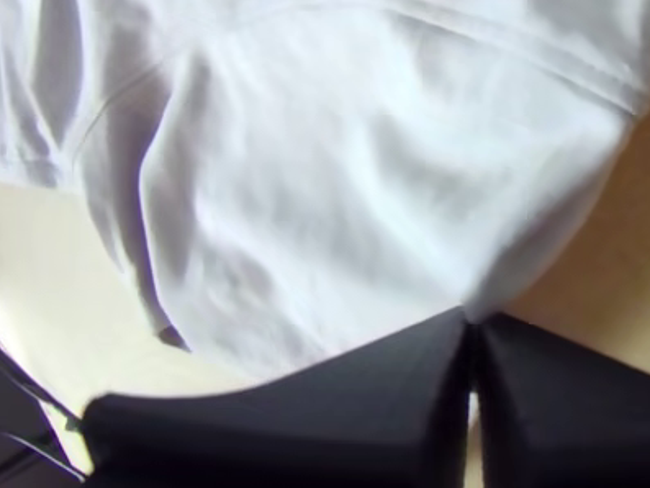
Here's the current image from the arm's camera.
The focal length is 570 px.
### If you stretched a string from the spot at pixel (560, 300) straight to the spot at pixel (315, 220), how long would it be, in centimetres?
About 7.2 cm.

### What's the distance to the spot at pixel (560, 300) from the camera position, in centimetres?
14.0 cm or so.

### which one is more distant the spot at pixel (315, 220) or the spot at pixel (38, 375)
That's the spot at pixel (38, 375).

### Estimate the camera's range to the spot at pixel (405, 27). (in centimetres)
Looks like 12.6 cm.

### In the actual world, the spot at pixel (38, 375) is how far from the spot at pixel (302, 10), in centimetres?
roughly 46.2 cm

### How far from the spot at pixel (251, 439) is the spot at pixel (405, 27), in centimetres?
I'd say 10.9 cm.

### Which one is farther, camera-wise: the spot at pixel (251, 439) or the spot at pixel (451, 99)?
The spot at pixel (451, 99) is deeper.

